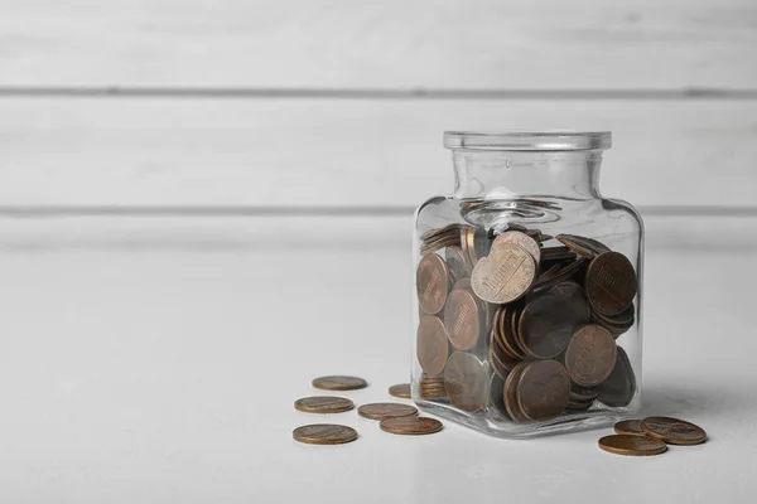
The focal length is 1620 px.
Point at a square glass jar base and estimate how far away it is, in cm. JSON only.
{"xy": [529, 430], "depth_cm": 47.9}
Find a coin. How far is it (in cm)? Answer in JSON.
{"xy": [673, 431], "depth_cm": 48.3}
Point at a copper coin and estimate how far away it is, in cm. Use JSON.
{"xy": [611, 284], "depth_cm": 48.2}
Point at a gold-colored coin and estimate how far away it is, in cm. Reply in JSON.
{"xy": [324, 434], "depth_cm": 48.2}
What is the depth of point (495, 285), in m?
0.47
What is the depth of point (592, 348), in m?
0.48
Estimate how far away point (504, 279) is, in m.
0.47
